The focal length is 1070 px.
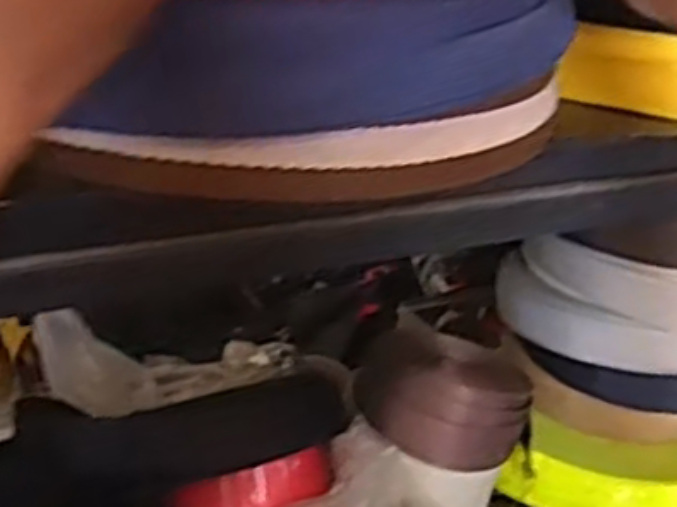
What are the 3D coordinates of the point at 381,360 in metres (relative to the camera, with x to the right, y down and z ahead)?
(0.022, 0.056, 0.560)

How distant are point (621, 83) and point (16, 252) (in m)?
0.275

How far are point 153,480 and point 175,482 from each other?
0.036ft

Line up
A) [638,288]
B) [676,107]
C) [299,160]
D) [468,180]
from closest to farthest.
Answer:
1. [299,160]
2. [468,180]
3. [676,107]
4. [638,288]

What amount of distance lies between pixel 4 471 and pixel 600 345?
11.88 inches

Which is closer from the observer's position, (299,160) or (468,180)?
(299,160)

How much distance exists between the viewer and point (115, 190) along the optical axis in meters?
0.359

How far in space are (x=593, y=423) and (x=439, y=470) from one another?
0.127 m

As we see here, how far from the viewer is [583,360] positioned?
563mm

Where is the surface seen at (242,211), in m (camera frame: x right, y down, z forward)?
(-0.035, -0.015, 0.386)

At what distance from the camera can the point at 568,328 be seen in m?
0.563

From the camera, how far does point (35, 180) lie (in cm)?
34.7

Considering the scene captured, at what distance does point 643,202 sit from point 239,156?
0.284 m

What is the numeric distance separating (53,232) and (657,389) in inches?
13.86

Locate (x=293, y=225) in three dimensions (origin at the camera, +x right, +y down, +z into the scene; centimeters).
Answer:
(-1.7, -1.0, 39.7)

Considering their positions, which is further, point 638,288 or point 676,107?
point 638,288

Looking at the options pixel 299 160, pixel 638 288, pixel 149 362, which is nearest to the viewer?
pixel 299 160

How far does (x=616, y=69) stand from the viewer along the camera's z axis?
477mm

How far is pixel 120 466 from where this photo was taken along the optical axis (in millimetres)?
501

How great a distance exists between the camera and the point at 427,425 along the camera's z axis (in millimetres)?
513

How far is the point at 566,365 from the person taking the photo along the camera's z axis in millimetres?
573

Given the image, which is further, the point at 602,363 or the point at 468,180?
the point at 602,363

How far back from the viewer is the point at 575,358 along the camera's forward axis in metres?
0.564
